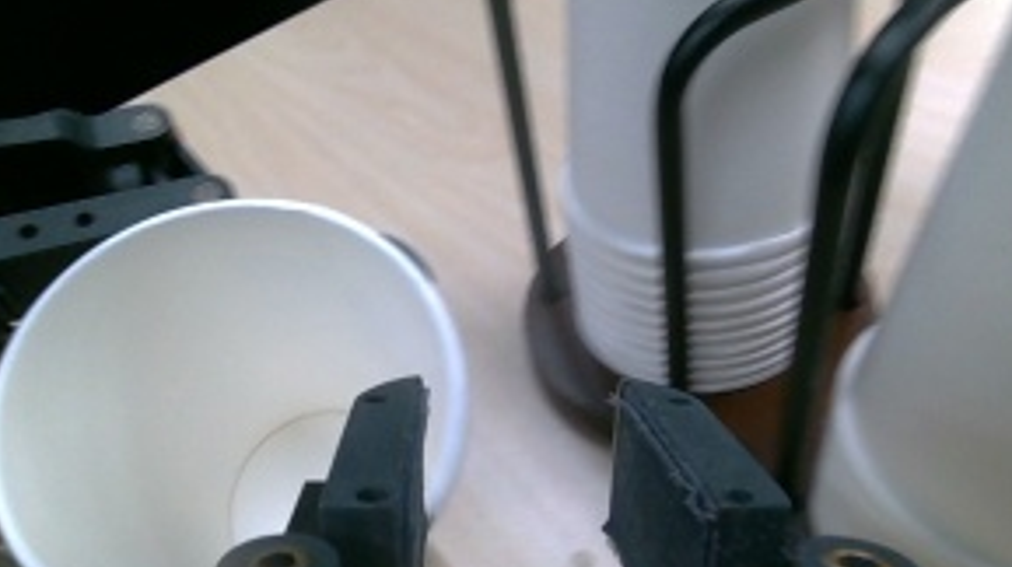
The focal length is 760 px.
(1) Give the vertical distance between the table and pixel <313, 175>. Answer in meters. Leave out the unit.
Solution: 0.000
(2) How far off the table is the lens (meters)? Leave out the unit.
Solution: 0.193
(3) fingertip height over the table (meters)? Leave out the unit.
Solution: 0.102
